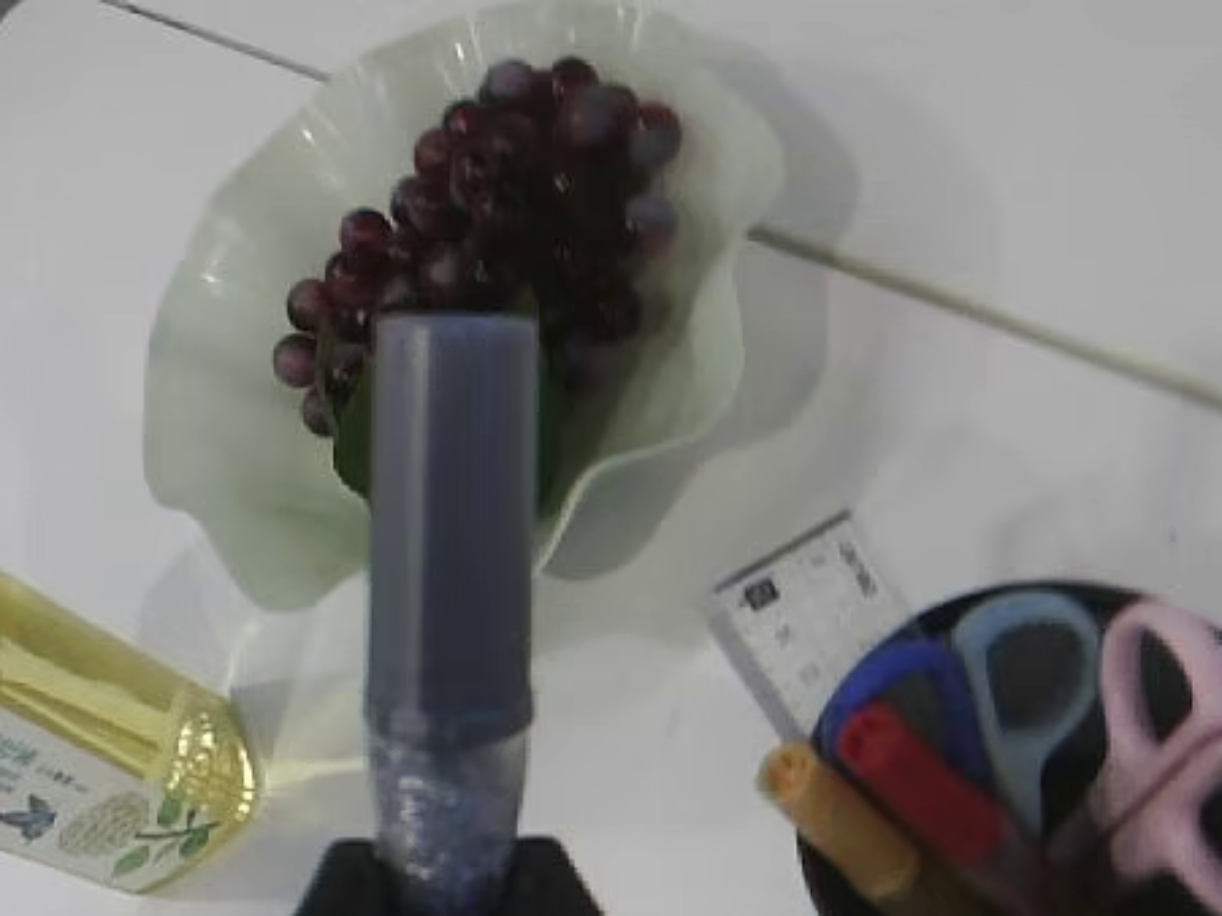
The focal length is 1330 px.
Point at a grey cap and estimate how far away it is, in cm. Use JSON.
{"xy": [459, 378], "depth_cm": 9.8}
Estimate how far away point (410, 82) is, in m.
0.470
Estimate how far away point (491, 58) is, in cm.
45.3
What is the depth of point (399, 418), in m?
0.100
